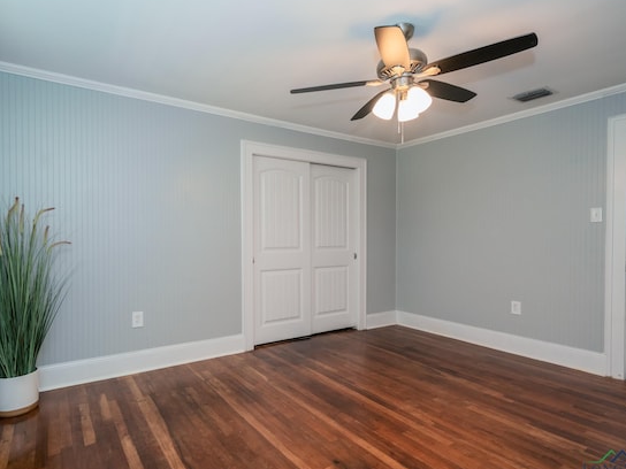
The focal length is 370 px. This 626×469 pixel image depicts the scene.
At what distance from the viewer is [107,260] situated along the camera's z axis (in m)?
2.89

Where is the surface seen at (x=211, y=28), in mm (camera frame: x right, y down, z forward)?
(-580, -1172, 2065)

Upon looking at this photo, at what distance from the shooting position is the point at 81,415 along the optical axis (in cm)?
228

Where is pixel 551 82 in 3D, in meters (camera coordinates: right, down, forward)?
(1.82, -1.16, 2.92)

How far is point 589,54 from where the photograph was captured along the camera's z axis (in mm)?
2498

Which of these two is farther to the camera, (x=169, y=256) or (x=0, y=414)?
(x=169, y=256)

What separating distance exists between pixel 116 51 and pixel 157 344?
2.28m

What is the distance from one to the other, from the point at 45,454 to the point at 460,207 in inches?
162

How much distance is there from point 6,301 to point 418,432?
2.64 m

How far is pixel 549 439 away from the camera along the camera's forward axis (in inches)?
84.5

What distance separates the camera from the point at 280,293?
3.93 metres

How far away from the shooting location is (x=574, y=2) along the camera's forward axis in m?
1.93

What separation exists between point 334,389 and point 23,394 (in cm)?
208

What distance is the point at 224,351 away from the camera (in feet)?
11.4

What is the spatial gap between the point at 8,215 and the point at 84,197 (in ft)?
1.72

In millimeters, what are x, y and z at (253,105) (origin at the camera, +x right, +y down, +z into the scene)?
(-542, -1174, 3321)

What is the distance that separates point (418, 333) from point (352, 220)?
153 cm

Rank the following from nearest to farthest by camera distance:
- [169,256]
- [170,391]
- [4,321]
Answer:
[4,321] → [170,391] → [169,256]

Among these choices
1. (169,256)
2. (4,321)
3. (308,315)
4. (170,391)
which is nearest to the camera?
(4,321)

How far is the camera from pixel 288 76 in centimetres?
270

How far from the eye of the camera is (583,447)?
2.08 m

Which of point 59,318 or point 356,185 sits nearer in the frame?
point 59,318

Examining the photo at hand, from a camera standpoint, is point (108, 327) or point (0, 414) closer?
point (0, 414)
